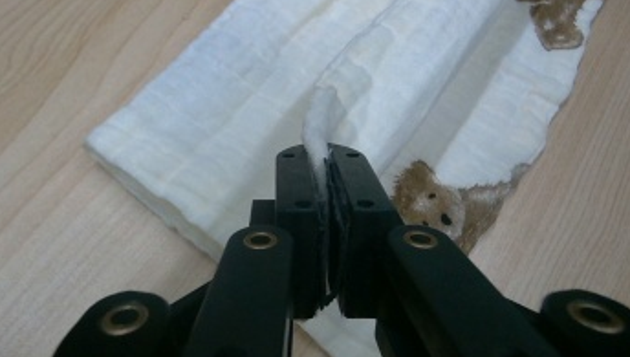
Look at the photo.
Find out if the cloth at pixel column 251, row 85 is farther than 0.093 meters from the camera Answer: yes
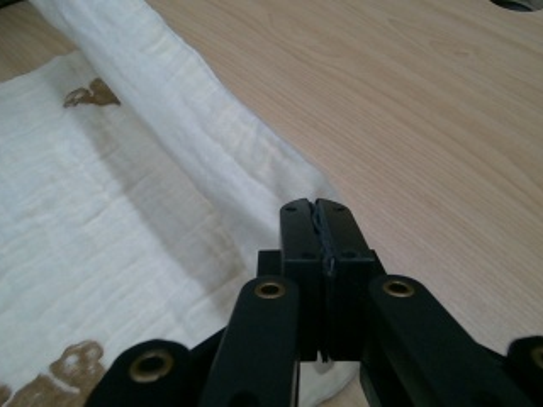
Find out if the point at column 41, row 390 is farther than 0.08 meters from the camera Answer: yes
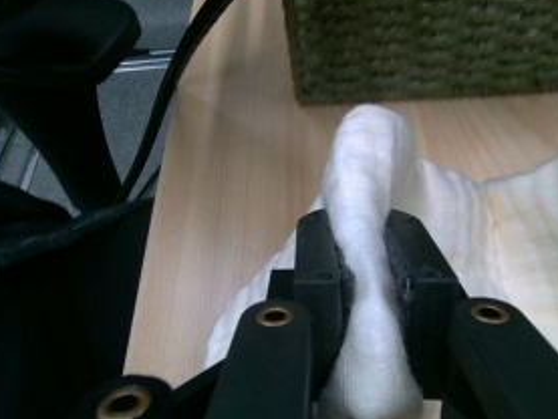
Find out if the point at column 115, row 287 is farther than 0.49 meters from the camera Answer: no
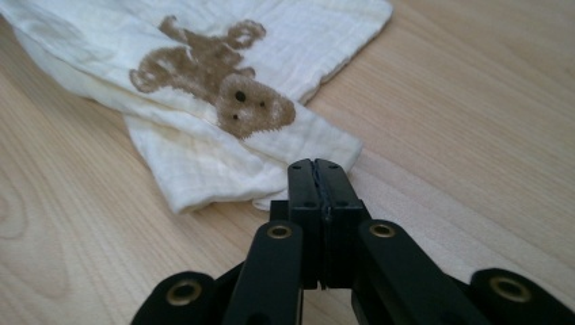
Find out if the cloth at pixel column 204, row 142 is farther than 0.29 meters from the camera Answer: no
